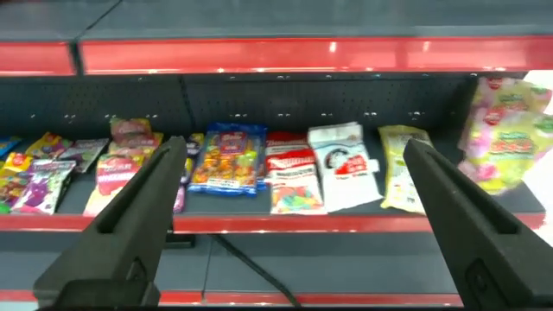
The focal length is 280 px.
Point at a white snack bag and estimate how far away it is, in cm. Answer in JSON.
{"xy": [346, 165], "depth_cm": 67.9}
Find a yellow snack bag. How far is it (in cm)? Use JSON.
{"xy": [402, 199], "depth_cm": 64.0}
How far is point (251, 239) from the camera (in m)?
1.005
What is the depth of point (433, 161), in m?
0.108
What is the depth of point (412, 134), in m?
0.782
